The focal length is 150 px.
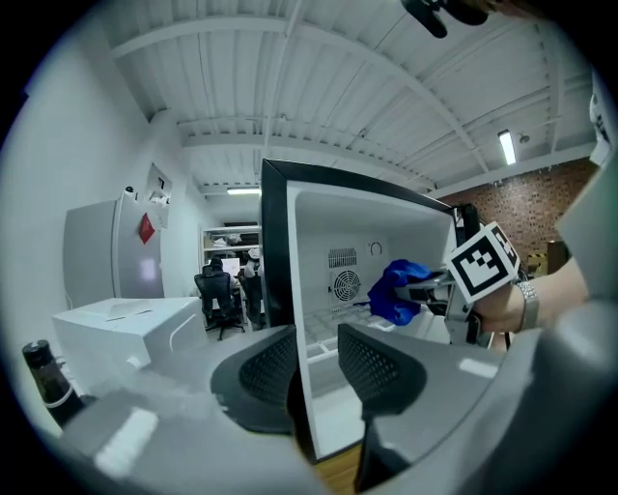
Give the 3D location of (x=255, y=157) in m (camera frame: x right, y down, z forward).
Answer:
(-1.028, -1.661, 2.191)

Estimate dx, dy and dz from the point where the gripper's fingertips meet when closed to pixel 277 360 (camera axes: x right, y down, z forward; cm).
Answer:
(-3.0, 1.2, -3.5)

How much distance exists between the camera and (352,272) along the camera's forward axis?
382mm

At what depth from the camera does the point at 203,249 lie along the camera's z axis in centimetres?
264.9

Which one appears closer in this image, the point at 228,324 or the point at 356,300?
the point at 356,300

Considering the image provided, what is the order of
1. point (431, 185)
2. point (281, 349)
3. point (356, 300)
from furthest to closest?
point (431, 185)
point (356, 300)
point (281, 349)

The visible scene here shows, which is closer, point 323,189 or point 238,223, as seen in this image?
point 323,189

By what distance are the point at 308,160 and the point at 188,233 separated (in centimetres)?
256.6

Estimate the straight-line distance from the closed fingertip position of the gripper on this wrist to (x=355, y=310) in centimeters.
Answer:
24.0

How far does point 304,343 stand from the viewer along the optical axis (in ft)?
0.401

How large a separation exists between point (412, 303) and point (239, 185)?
3.823 m

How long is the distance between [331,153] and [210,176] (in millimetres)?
2489

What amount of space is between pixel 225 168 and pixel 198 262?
1.958 m

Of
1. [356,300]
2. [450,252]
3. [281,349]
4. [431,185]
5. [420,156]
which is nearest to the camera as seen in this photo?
[281,349]

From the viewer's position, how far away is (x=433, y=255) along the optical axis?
309 mm

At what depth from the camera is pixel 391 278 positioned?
9.22 inches

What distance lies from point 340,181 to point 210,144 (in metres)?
2.450

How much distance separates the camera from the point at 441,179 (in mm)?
2793

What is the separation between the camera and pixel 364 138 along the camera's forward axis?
1.884 meters

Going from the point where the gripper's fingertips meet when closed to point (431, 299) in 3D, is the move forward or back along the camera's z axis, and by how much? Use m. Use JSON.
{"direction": "forward", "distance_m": 0.067}

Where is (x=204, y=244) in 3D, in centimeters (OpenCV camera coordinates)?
(-238.8, -17.0, 273.3)

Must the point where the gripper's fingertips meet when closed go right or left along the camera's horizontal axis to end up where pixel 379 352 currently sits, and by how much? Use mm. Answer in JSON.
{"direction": "right", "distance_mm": 24}

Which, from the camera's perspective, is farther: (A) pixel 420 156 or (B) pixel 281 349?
(A) pixel 420 156

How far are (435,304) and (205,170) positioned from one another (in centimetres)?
352.3

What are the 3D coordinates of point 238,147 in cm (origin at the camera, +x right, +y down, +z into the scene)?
(-107.8, -150.1, 169.5)

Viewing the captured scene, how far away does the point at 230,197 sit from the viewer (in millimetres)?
3293

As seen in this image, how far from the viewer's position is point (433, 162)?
2.237 meters
